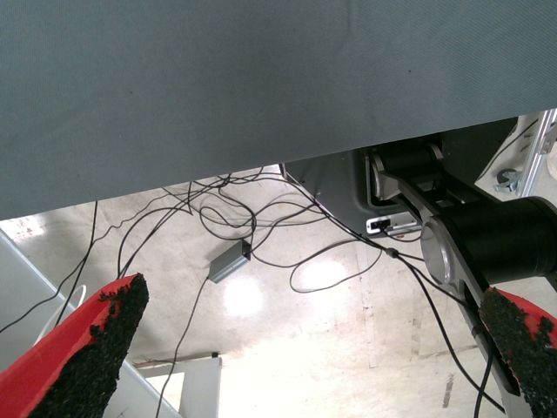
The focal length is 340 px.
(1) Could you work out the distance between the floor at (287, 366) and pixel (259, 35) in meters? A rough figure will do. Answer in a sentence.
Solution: That's roughly 2.0 m.
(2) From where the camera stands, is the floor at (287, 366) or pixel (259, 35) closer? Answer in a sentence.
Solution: The closer one is pixel (259, 35).
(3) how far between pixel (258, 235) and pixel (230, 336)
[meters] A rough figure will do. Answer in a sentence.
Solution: I'd say 0.7 m.
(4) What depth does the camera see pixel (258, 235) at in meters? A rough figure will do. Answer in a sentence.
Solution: It's 1.3 m away.
